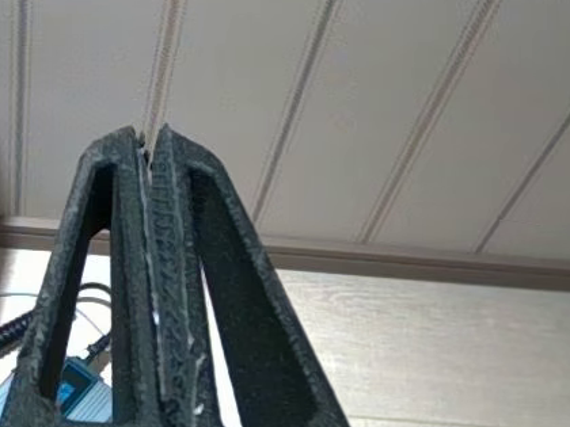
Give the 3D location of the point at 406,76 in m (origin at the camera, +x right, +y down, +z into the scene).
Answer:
(0.092, -0.112, 0.753)

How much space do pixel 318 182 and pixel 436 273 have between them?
0.599 ft

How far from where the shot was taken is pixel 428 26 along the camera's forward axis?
0.715 metres

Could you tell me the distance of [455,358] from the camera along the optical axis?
90.7cm

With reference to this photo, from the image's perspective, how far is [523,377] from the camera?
911mm

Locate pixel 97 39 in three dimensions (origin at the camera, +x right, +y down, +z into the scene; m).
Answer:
(-0.154, -0.144, 0.707)

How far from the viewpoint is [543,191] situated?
0.871m

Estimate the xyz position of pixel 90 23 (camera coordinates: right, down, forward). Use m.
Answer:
(-0.157, -0.154, 0.693)

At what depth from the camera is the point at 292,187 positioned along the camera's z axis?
2.830ft

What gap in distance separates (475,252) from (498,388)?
0.134m

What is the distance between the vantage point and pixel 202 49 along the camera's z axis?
28.39 inches

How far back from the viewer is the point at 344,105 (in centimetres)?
77.8

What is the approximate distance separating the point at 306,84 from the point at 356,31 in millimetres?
66

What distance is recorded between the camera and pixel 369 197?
0.875 meters

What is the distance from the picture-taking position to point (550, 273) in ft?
3.185

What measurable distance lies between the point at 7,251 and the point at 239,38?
359mm
